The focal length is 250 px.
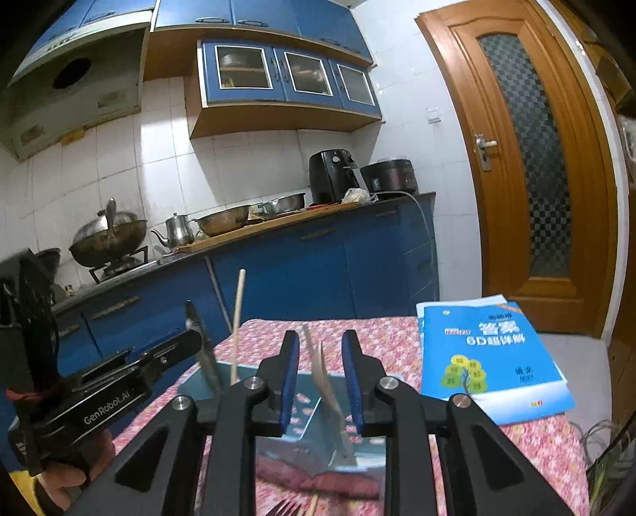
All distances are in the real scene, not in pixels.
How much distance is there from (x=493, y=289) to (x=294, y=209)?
1100 mm

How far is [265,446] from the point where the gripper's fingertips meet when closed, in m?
0.090

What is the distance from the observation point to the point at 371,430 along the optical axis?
65 millimetres

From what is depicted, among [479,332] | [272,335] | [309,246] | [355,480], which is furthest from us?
[309,246]

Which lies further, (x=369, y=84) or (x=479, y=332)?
(x=369, y=84)

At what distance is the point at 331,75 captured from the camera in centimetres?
100.7

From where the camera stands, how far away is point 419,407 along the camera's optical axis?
0.063 metres

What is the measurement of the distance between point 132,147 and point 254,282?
899 mm

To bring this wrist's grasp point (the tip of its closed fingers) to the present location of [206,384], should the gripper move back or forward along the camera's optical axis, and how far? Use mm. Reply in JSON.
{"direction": "forward", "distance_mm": 85}

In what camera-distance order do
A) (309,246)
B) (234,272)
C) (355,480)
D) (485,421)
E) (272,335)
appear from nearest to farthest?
(485,421), (355,480), (272,335), (234,272), (309,246)

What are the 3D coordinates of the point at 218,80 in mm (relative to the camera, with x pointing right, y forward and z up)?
(-404, 678, 784)

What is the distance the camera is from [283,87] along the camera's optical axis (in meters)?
0.853

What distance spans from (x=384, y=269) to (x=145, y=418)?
1004mm

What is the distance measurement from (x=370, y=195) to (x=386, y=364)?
2.702ft

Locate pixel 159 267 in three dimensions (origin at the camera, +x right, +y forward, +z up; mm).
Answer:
(-376, 490, 21)

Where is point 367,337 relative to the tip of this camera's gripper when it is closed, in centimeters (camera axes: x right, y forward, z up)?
(8.1, 27.4, -6.9)

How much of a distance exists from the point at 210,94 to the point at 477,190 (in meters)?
1.317

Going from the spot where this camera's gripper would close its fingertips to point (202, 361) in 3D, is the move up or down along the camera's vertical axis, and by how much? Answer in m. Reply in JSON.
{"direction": "down", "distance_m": 0.050}

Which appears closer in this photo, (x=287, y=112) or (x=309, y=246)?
(x=309, y=246)

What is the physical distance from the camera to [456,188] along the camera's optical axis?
115.2 centimetres

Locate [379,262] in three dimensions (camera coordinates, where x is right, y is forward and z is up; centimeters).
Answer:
(26.1, 102.1, 5.9)

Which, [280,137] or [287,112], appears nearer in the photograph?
[287,112]

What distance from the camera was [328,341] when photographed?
42.1 cm

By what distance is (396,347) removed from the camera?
0.358m

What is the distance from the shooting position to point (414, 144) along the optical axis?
1.231 metres

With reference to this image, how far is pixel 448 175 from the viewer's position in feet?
3.784

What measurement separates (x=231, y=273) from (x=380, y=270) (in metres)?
0.638
